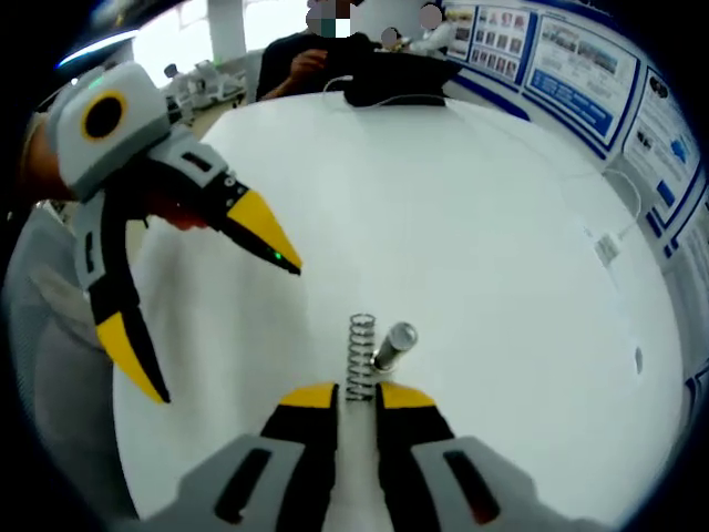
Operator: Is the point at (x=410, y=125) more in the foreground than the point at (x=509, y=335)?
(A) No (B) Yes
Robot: A
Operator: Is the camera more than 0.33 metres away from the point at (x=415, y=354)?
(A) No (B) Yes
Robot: A
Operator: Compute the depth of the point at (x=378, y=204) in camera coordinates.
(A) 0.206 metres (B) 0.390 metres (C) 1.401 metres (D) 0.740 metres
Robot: A
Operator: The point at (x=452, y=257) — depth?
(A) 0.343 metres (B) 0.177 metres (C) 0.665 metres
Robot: B
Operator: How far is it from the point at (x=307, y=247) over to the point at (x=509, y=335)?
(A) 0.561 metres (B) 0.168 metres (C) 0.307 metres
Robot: B
